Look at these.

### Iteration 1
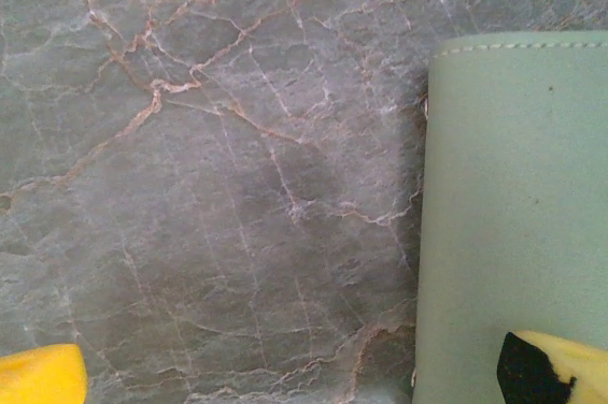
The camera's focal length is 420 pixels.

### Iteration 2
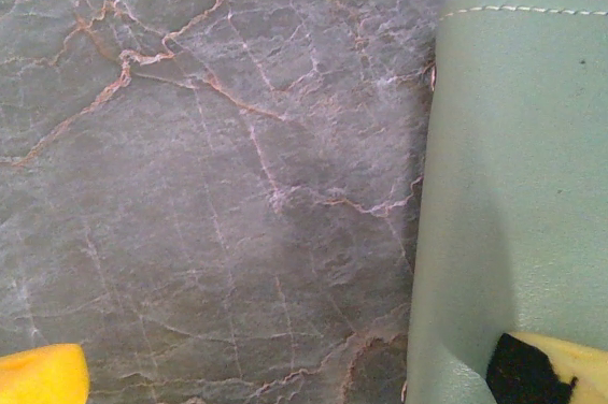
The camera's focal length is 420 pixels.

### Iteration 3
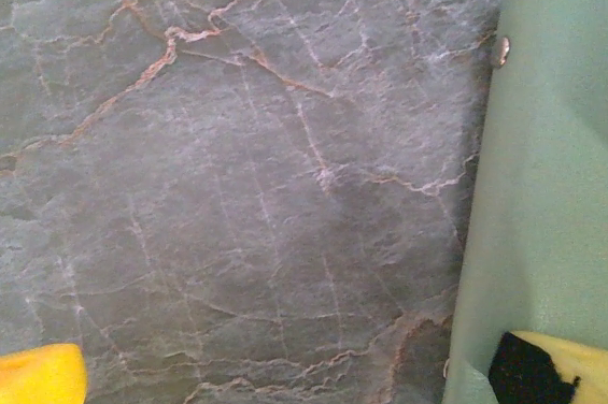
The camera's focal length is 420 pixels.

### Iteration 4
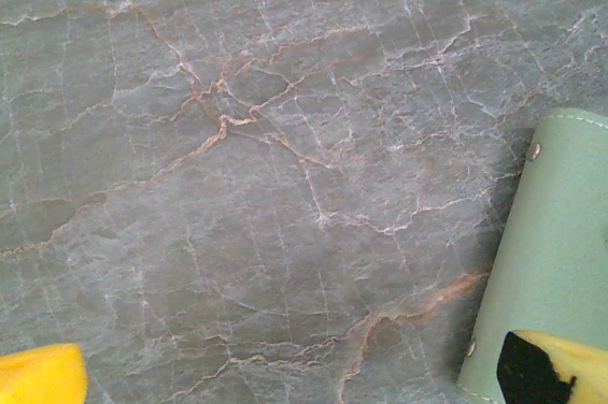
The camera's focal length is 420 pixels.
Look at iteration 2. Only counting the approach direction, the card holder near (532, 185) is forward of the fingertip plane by 1.5 centimeters.
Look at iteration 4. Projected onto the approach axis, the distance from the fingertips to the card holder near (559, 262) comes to 5.0 centimeters.
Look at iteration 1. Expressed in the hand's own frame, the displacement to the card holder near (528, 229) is 5.6 centimeters to the right, 2.2 centimeters up and 1.8 centimeters forward.
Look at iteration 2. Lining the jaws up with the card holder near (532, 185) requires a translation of 5.2 centimeters to the right and 3.5 centimeters up.
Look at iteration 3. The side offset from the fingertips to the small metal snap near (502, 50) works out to 4.5 centimeters to the right.
